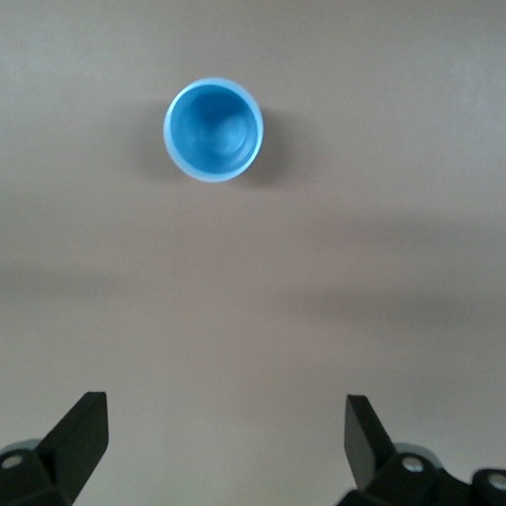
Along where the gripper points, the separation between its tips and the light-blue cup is 28.1 cm.
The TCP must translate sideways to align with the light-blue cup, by 3.2 cm to the left.
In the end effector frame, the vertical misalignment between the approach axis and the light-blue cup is 15.9 cm up.
